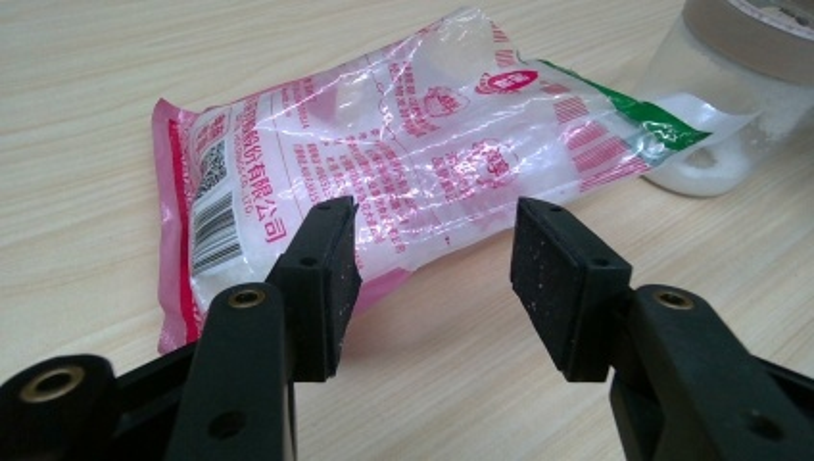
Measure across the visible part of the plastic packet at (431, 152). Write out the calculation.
Real span ≈ 19.9 cm
Edge pixels: (161, 234), (623, 95)
Span in the image = √((623 − 161)² + (234 − 95)²) = 482 px
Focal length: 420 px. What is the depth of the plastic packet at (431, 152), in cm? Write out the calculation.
Depth = focal length × real span ÷ span in the image = 420 × 19.9 ÷ 482 = 17.3 cm
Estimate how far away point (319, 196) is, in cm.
14.6
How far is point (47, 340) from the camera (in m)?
0.158
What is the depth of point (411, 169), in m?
0.151
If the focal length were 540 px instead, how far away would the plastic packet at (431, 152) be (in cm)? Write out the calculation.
Depth = focal length × real span ÷ span in the image = 540 × 19.9 ÷ 482 = 22.3 cm
